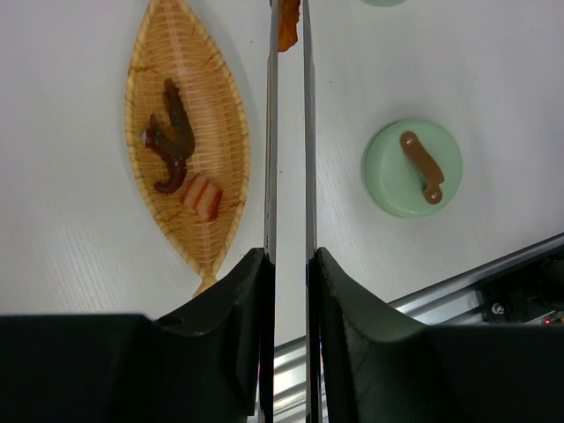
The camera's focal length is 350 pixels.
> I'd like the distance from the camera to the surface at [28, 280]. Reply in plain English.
Roughly 32.5 cm.
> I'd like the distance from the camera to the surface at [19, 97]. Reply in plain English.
Roughly 31.1 cm.
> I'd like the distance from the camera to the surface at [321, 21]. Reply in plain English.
Roughly 35.2 cm.
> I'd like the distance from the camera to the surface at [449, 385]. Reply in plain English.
Roughly 3.0 cm.
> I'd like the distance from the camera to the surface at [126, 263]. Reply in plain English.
Roughly 33.9 cm.
